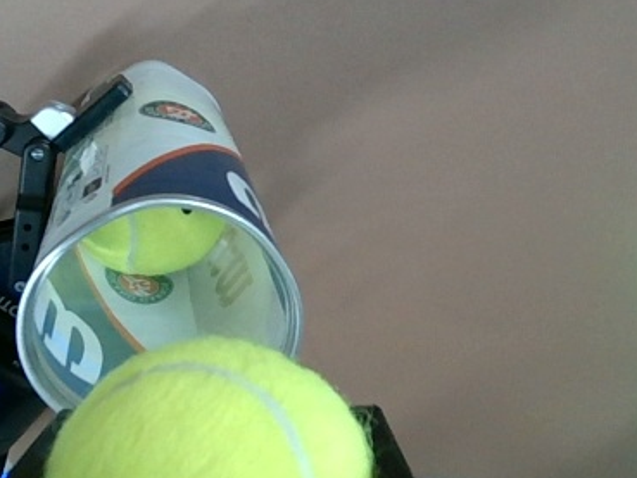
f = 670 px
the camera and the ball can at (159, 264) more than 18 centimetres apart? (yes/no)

yes

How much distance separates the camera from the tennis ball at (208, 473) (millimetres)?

106 millimetres

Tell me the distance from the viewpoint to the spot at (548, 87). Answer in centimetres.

42.0 centimetres

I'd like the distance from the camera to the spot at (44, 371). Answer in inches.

8.0 inches

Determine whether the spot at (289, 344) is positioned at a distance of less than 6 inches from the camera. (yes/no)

no

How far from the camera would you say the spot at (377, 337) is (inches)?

18.9 inches

